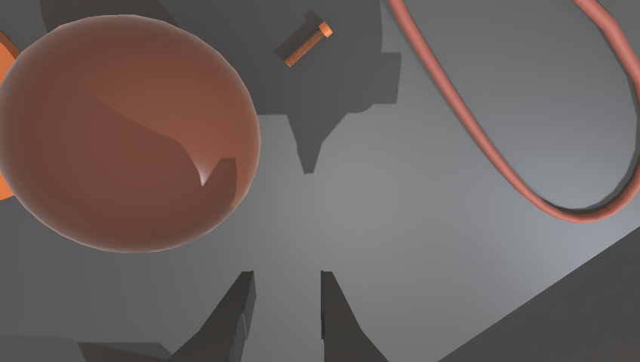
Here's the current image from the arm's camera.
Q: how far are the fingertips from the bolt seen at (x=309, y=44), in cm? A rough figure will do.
8 cm
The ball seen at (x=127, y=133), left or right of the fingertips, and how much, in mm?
left 29 mm
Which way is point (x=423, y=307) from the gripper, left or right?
right
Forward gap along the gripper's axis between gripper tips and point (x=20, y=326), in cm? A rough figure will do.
4 cm
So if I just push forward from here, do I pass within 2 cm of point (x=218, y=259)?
no
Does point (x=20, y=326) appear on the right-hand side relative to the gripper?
no
